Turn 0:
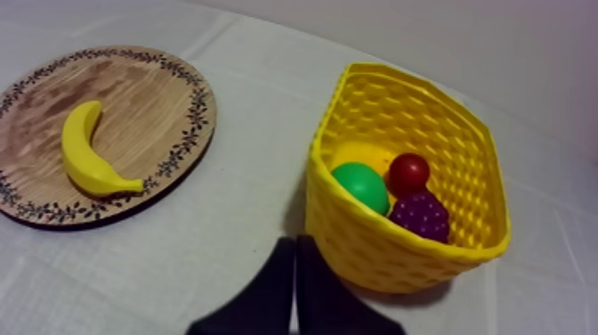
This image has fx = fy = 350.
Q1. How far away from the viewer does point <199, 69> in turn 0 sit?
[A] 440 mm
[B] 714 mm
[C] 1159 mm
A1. A

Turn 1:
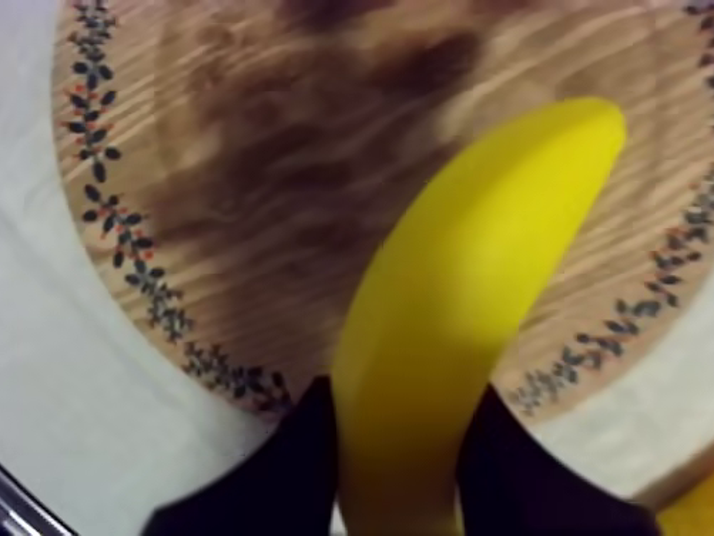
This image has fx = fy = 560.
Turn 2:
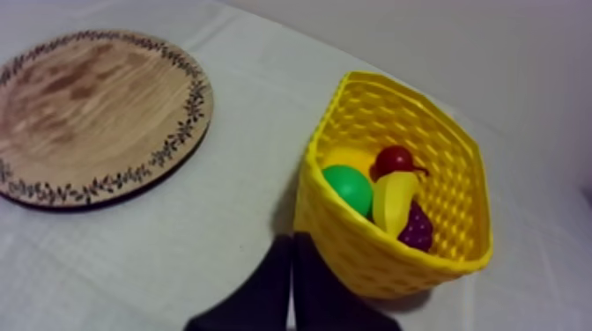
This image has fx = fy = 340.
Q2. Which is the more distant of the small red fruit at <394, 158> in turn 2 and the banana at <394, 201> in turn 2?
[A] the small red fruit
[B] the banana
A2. A

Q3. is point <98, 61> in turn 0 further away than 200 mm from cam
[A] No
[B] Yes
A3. B

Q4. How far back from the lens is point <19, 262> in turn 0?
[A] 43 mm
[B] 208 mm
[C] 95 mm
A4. B

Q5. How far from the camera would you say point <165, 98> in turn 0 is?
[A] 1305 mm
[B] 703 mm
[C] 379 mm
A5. C

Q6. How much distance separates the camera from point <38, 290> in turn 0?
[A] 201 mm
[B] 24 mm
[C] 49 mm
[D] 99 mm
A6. A

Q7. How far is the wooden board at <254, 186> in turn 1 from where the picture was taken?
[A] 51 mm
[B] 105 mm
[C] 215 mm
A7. C

